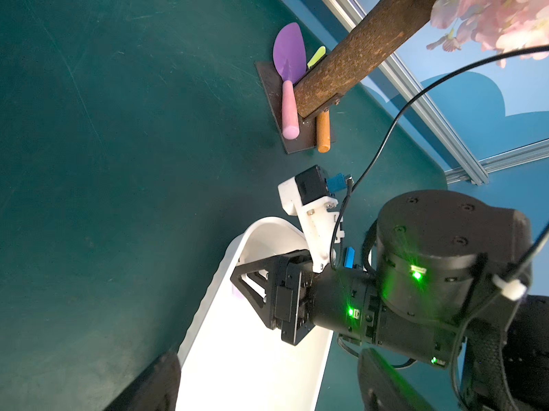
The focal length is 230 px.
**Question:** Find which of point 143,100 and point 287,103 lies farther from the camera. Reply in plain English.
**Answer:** Out of point 143,100 and point 287,103, the one further from the camera is point 287,103.

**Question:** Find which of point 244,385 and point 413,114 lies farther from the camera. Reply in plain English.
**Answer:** Out of point 244,385 and point 413,114, the one further from the camera is point 413,114.

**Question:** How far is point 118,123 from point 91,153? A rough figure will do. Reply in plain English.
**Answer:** Taking depth into account, point 118,123 and point 91,153 are 40 millimetres apart.

